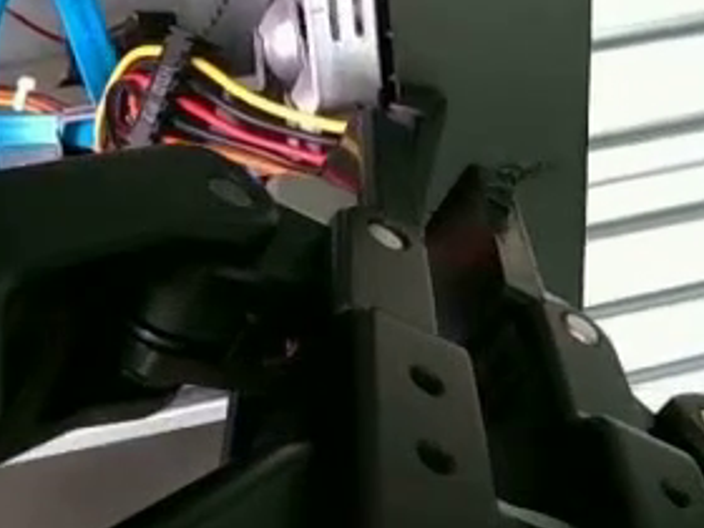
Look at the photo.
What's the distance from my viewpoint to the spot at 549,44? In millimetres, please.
171 mm
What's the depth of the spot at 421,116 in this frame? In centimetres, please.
15.9 cm
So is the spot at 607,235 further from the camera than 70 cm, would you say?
No
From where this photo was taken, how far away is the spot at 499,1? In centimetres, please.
16.5 cm
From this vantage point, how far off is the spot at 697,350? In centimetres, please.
44.9 cm
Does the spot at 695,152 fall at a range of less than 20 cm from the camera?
No
